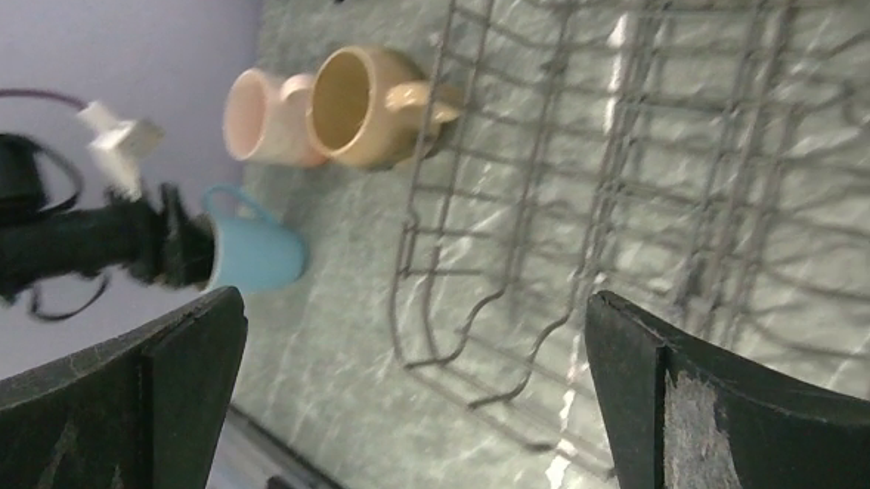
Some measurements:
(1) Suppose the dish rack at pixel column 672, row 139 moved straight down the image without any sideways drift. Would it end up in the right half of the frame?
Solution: Yes
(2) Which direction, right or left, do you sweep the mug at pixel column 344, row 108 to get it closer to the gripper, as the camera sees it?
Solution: Right
